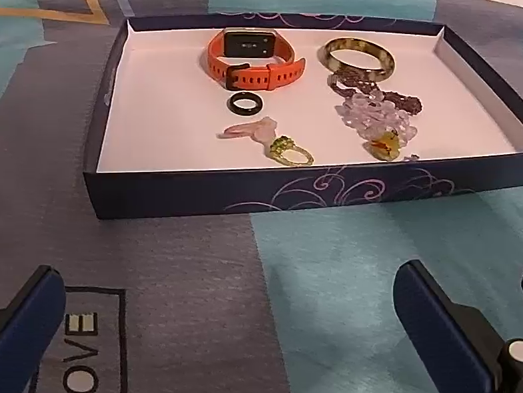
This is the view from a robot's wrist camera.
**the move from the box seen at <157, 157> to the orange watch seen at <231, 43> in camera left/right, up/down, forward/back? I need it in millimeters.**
43 mm to the right, then 89 mm up, then 84 mm forward

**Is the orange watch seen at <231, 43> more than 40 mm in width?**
yes

